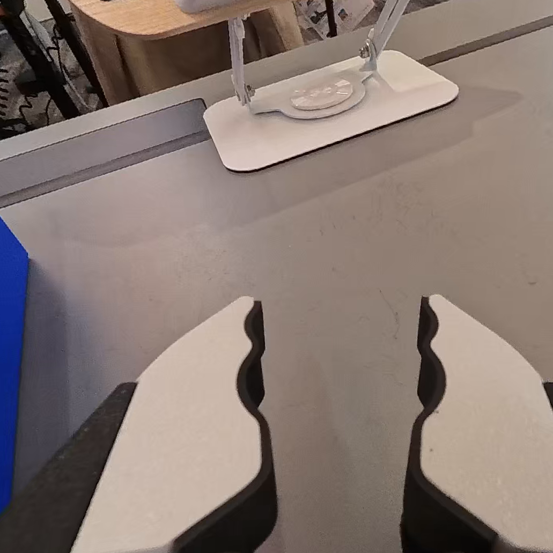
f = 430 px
Question: Estimate the camera's range to the spot at pixel <52, 280>.
Answer: around 34.4 cm

Question: how far away is the white stand @ <327, 118> from the camera in this shot
Answer: around 42.1 cm

Question: Which is closer: the spot at pixel <293, 347>, the spot at pixel <168, 134>?
Answer: the spot at pixel <293, 347>

